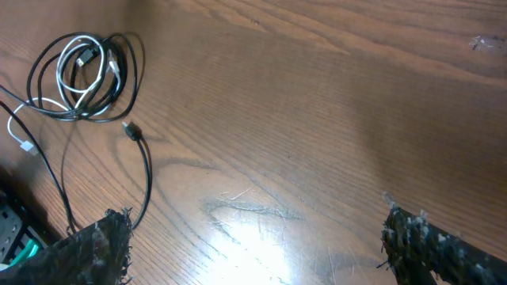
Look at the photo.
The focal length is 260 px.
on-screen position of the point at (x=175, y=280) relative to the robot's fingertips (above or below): below
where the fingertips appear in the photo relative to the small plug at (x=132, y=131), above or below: below
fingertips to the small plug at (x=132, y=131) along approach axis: 26.6 centimetres
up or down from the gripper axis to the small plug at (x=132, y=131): down
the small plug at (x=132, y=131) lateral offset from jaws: 17.1 centimetres to the left
